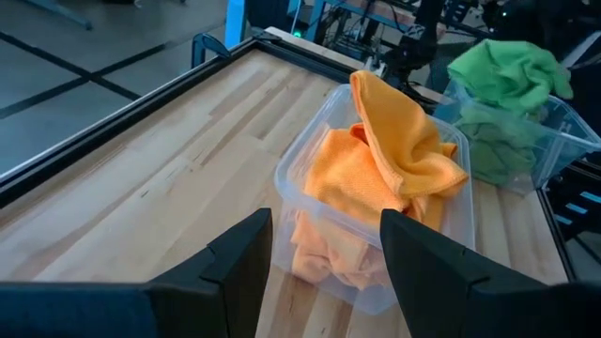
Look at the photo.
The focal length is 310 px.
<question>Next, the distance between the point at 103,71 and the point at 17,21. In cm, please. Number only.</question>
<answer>85.3</answer>
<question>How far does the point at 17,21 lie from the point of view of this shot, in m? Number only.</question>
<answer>2.174</answer>
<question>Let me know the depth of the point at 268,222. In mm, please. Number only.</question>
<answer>93</answer>
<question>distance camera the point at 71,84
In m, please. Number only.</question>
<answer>1.835</answer>
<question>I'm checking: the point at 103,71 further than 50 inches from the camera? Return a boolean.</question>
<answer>True</answer>
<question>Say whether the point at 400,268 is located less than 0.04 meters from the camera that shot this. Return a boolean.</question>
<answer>False</answer>
